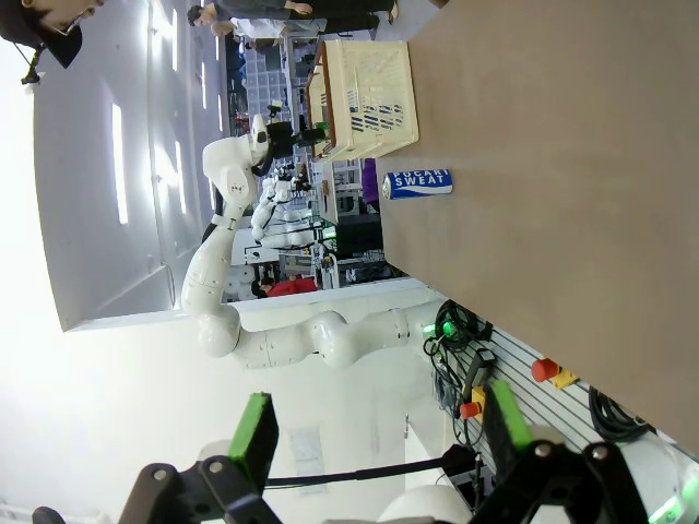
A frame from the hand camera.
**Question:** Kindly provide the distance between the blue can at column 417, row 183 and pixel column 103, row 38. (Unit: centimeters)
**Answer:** It's about 345.0 centimeters.

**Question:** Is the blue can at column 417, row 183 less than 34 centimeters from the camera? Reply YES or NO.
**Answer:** NO

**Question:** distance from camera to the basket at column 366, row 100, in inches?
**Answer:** That's 32.7 inches.

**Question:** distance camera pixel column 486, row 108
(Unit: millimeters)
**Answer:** Around 579 millimeters.

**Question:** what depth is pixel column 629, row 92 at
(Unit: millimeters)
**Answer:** It's about 301 millimeters away.

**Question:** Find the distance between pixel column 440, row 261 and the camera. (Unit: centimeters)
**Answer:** 86.5 centimeters.

